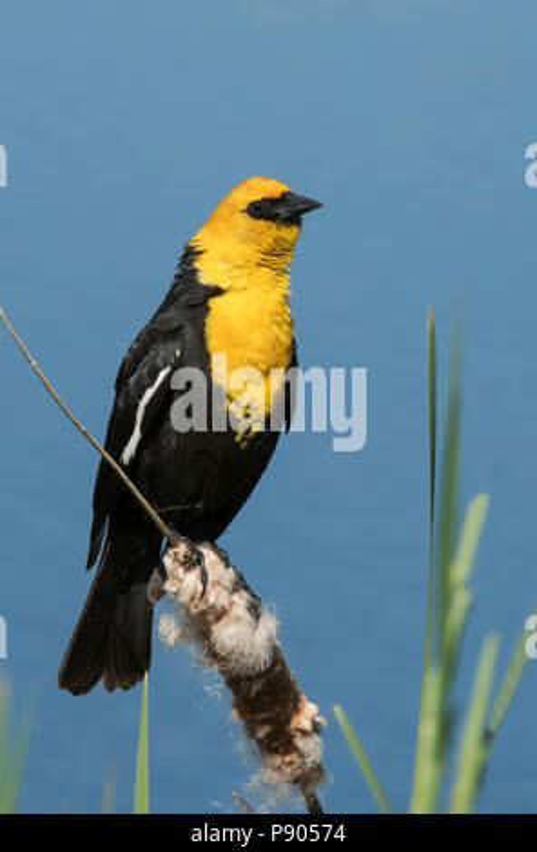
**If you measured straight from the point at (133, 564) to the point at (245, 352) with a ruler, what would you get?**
Approx. 111 millimetres.

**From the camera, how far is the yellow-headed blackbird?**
Approx. 647 millimetres.

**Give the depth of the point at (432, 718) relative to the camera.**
Approx. 363 millimetres.

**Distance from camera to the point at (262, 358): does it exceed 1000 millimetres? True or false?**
False.

